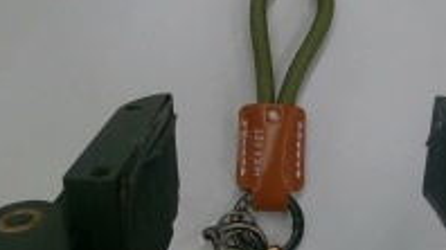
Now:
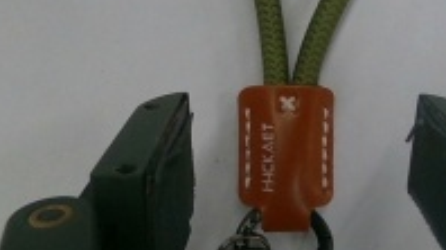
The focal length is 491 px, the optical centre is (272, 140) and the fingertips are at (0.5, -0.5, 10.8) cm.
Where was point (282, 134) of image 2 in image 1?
[269, 137]
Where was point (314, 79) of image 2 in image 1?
[292, 101]
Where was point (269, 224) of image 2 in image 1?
[257, 204]
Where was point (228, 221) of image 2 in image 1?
[227, 199]
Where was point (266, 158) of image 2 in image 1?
[257, 153]
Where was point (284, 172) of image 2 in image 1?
[270, 164]
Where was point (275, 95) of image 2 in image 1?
[265, 110]
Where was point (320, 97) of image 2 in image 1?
[296, 114]
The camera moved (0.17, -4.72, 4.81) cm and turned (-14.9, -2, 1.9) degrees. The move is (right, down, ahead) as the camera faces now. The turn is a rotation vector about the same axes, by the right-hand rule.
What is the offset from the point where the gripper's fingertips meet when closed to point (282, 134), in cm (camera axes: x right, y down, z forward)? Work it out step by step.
Same point in image 1: (269, 137)
Lens distortion: small
With the camera's turn undone = (269, 137) rotated by (14.9, 2, -1.9) degrees = (284, 6)
Disparity in y = 6 - 134 = -128 px
Pixels from centre = 6 - 140 = -134 px
Depth = (focal length * move down - pixels from centre * move ahead) / disparity = (491 * (-4.72) - (-134) * 4.81) / (-128) = (-2317.52 - (-644.54)) / (-128) = -1672.98 / (-128) = 13.1 cm
Right of the camera = (x - centre x) * depth / focal length = (282 - 272) * 13.1 / 491 = 0.3 cm
Down from the camera = (y - centre y) * depth / focal length = (134 - 140) * 13.1 / 491 = -0.2 cm
Offset = (right, down, depth) - fingertips = (0.3, -0.2, 13.1) - (0.5, -0.5, 10.8) = (-0.2, 0.3, 2.3) cm
Would the fingertips close on that exact spot? no
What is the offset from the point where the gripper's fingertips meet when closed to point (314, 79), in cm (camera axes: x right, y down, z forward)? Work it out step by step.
Same point in image 1: (292, 101)
Lens distortion: small
With the camera's turn undone = (292, 101) rotated by (14.9, 2, -1.9) degrees = (307, -35)
Disparity in y = -35 - 79 = -114 px
Pixels from centre = -35 - 140 = -175 px
Depth = (focal length * move down - pixels from centre * move ahead) / disparity = (491 * (-4.72) - (-175) * 4.81) / (-114) = (-2317.52 - (-841.75)) / (-114) = -1475.77 / (-114) = 12.9 cm
Right of the camera = (x - centre x) * depth / focal length = (314 - 272) * 12.9 / 491 = 1.1 cm
Down from the camera = (y - centre y) * depth / focal length = (79 - 140) * 12.9 / 491 = -1.6 cm
Offset = (right, down, depth) - fingertips = (1.1, -1.6, 12.9) - (0.5, -0.5, 10.8) = (0.6, -1.1, 2.1) cm
Would the fingertips close on that exact spot? no
